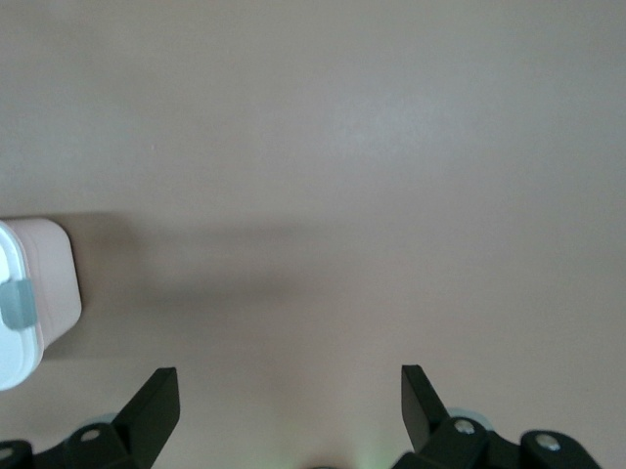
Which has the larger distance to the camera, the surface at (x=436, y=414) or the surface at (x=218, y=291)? the surface at (x=218, y=291)
